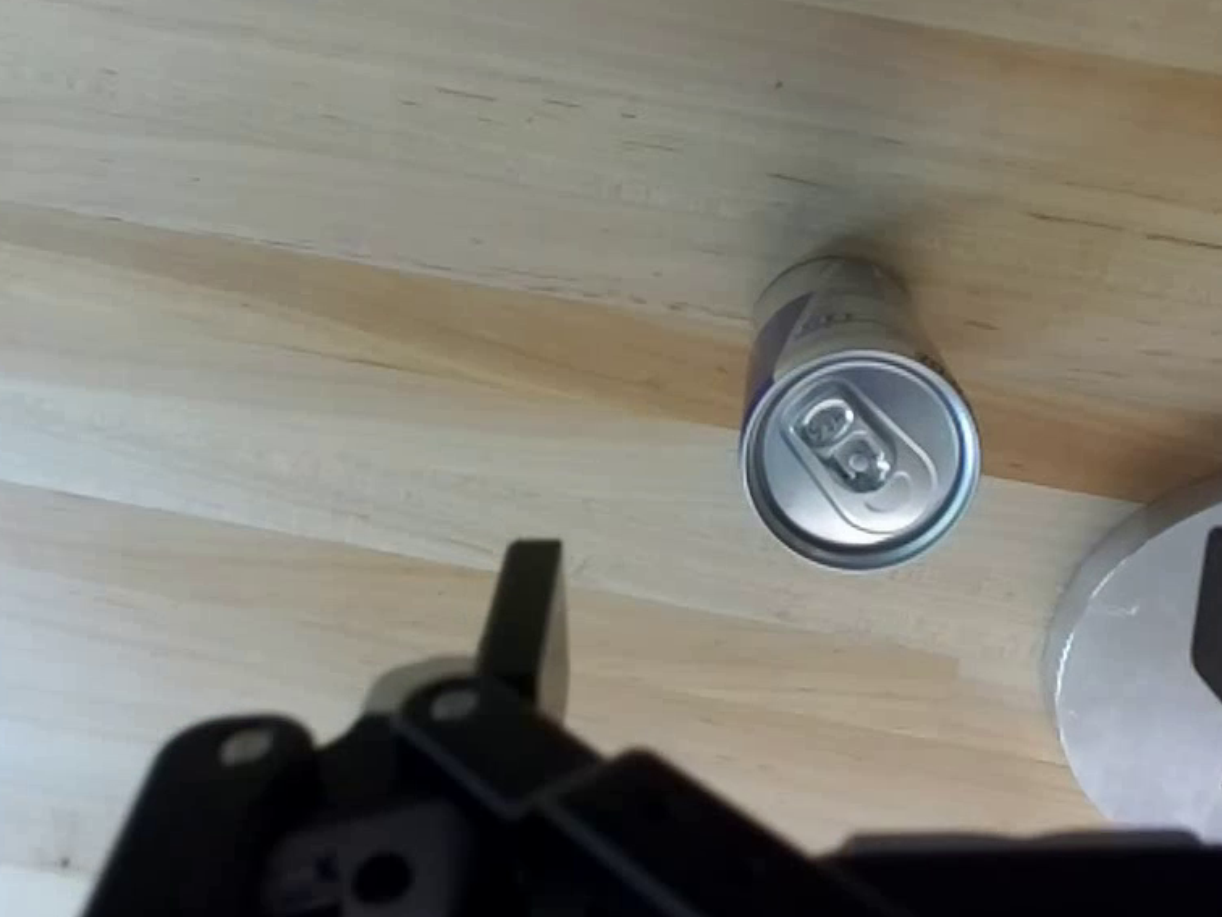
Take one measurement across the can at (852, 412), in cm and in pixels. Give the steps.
Physical size ≈ 5.2 cm
Edges: (742, 472), (941, 364)
Size in the image = √((941 − 742)² + (472 − 364)²) = 226 px
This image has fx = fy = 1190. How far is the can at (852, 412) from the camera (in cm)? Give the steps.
Distance = focal length × physical size ÷ size in the image = 1190 × 5.2 ÷ 226 = 27.4 cm
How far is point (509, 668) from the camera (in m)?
0.127
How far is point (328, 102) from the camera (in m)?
0.388
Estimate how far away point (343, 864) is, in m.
0.114
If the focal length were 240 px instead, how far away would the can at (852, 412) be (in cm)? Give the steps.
Distance = focal length × physical size ÷ size in the image = 240 × 5.2 ÷ 226 = 5.5 cm
